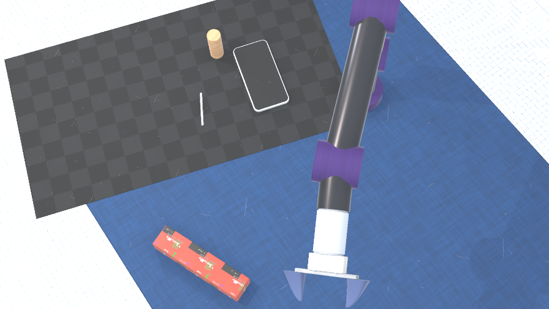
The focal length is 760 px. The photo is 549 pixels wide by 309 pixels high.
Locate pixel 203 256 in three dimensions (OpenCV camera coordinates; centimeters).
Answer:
(-13.6, 19.4, 144.0)

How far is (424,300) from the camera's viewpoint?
1430mm

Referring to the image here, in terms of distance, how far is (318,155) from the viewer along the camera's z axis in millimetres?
1124

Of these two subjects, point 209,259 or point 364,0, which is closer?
point 364,0

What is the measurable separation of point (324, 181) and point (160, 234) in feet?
1.490

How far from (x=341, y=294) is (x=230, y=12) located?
672 mm

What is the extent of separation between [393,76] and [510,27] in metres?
0.922

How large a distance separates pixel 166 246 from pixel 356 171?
1.608ft

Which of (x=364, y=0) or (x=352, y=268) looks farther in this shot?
(x=352, y=268)

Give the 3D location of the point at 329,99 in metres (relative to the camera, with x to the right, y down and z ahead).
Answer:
(0.117, -0.117, 1.598)

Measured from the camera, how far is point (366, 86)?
1146mm

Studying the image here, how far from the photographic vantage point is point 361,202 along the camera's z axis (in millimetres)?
1508

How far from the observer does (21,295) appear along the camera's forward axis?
2085 mm

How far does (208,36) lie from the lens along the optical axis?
1579 millimetres

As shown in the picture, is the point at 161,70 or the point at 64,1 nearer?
the point at 161,70

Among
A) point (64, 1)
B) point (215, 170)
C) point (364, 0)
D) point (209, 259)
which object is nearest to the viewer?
point (364, 0)

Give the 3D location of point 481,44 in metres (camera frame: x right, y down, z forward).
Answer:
(0.642, -0.340, 2.346)

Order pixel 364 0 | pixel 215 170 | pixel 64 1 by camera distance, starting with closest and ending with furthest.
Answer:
pixel 364 0 < pixel 215 170 < pixel 64 1

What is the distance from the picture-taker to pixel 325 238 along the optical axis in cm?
111.6

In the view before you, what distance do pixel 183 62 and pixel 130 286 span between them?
74.3 centimetres

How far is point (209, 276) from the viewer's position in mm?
1425

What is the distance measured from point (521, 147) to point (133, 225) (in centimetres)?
79.9

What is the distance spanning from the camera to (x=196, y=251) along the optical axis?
1.445m
